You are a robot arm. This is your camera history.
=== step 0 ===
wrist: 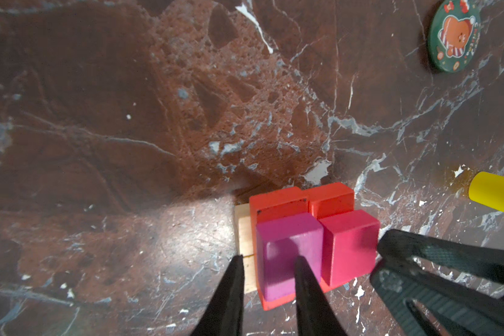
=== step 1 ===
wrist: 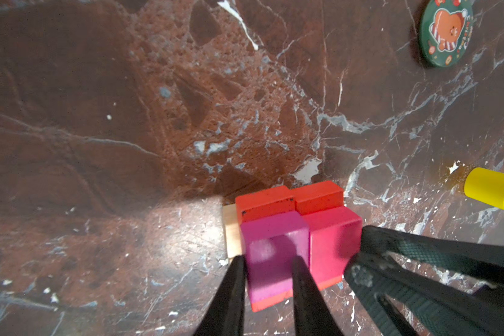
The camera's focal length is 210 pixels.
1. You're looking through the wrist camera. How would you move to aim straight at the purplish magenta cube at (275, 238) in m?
Right 0.002 m, up 0.015 m
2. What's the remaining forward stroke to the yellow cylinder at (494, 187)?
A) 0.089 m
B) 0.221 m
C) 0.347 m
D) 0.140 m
A) 0.089 m
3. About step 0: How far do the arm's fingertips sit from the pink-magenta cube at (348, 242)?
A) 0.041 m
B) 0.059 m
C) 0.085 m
A) 0.041 m
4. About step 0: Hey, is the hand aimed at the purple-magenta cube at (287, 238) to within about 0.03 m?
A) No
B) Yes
B) Yes
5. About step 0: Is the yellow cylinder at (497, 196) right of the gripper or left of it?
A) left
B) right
B) right
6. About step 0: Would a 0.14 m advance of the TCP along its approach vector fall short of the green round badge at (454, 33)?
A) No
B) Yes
A) No
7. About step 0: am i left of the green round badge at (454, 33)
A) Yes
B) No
A) Yes
